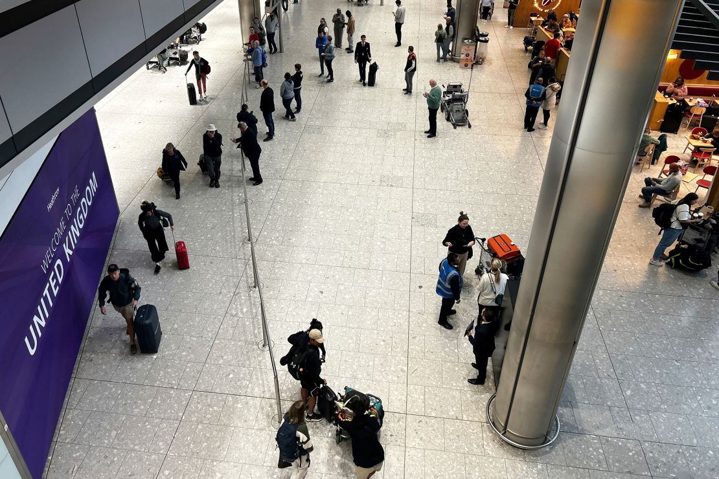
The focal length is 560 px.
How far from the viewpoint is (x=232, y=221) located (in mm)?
11445

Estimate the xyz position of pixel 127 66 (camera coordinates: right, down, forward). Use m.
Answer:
(-3.05, -2.28, 7.34)

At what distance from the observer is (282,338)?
862 centimetres

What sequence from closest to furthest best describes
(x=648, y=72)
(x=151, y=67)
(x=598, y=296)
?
1. (x=648, y=72)
2. (x=598, y=296)
3. (x=151, y=67)

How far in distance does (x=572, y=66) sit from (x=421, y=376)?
4814 millimetres

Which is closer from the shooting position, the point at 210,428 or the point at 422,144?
the point at 210,428

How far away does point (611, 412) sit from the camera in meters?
7.61

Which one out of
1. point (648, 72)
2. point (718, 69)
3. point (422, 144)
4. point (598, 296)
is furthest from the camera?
point (422, 144)

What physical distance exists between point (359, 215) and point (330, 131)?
14.2 ft

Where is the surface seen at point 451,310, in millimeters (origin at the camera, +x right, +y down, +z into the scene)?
(1454, 1125, 8859)

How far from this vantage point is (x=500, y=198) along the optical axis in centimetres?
1231

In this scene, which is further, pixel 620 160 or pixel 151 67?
pixel 151 67

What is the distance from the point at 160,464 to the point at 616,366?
6.49 m

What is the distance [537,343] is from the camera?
6297mm

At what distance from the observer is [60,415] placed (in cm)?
744

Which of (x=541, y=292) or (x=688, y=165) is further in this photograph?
(x=688, y=165)

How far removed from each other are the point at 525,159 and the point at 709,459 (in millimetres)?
8521

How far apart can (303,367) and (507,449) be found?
280cm

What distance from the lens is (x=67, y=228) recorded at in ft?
27.9

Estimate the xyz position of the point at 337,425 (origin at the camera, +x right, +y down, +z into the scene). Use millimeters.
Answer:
(-288, 2400, 7199)

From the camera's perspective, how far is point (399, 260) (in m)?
10.4

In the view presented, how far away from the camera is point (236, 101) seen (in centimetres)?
1714

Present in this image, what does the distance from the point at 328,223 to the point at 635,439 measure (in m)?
6.60
